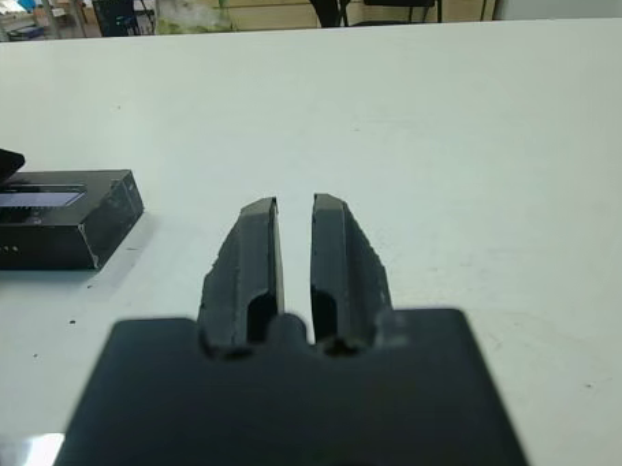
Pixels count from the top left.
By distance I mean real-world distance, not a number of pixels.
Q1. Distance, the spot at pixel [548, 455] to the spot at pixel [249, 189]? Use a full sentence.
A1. The segment joining the spot at pixel [548, 455] and the spot at pixel [249, 189] has a length of 7.5 inches.

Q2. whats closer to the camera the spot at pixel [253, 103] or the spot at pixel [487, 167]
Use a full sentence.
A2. Of the spot at pixel [253, 103] and the spot at pixel [487, 167], the shallower in depth is the spot at pixel [487, 167].

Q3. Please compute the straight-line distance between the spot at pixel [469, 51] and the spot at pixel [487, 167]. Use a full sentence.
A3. Between the spot at pixel [469, 51] and the spot at pixel [487, 167], the distance is 12.2 inches.

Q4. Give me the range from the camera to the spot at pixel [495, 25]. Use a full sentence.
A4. The distance from the camera to the spot at pixel [495, 25] comes out to 23.5 inches.

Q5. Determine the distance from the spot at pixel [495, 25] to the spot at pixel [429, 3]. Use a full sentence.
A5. In the real scene, the spot at pixel [495, 25] and the spot at pixel [429, 3] are separated by 70.0 inches, point to point.

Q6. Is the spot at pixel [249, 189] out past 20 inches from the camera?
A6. No.

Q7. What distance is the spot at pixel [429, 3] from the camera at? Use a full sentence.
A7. The range from the camera to the spot at pixel [429, 3] is 82.6 inches.

